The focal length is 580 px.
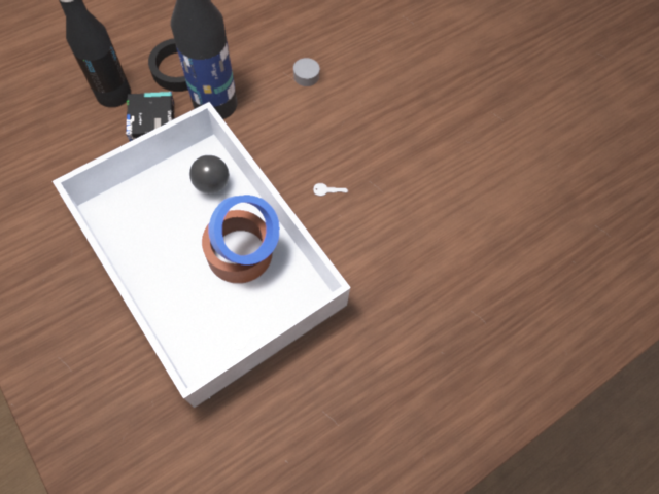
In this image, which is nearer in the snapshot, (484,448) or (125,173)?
(484,448)

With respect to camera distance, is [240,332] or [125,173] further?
[125,173]

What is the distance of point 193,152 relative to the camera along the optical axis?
3.196 ft

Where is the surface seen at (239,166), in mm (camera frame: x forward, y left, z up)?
(955, 147, 132)

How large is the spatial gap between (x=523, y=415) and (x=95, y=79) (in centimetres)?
83.3

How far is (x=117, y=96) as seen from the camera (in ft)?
3.247

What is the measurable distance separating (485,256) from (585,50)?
19.58 inches

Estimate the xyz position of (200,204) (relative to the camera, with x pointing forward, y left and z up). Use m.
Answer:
(0.935, 0.206, 0.068)

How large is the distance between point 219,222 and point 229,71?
0.924ft

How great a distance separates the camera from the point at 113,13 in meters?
1.096

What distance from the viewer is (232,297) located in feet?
2.862

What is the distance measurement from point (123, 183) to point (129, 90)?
0.591 feet

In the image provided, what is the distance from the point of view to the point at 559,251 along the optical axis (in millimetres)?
927

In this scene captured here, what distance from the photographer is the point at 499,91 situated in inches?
41.60

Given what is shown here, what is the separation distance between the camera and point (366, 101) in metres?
1.035

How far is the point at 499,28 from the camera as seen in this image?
1.120 metres
